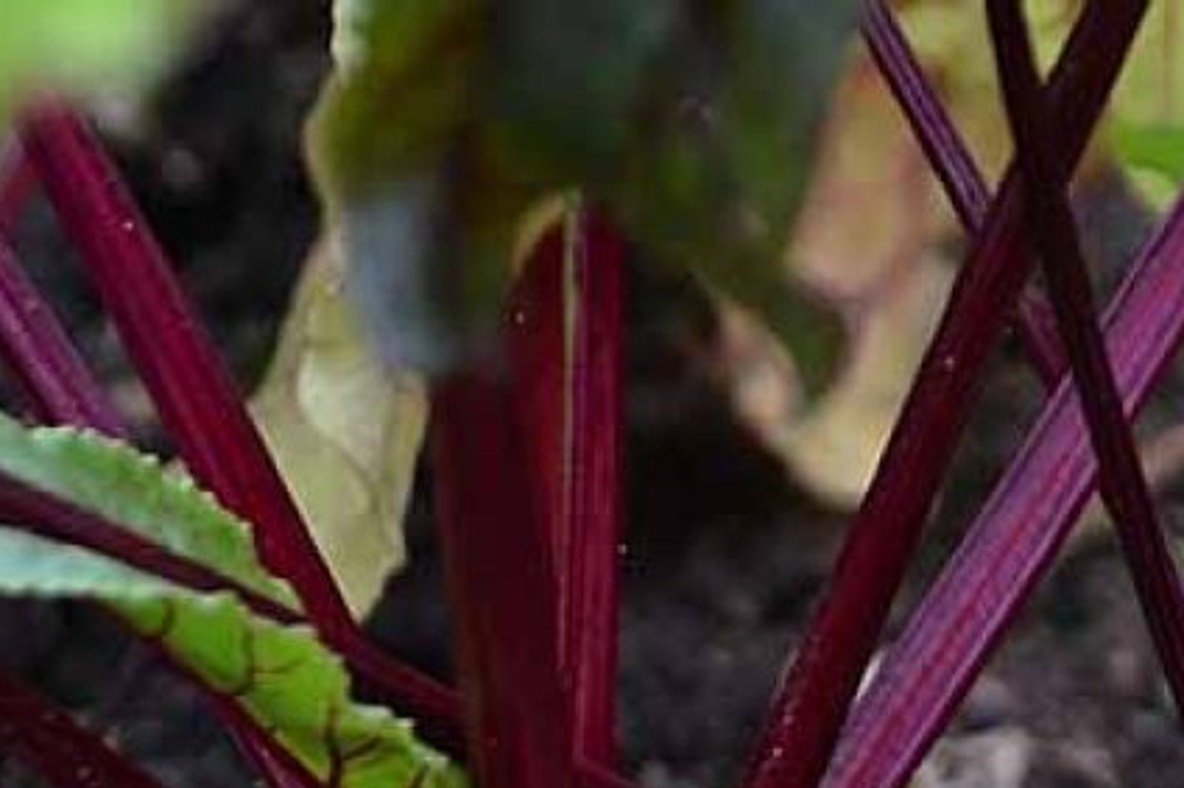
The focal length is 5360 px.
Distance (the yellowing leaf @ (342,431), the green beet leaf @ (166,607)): 17.1 cm
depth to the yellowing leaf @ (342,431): 62.4 cm
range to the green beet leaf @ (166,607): 45.7 cm
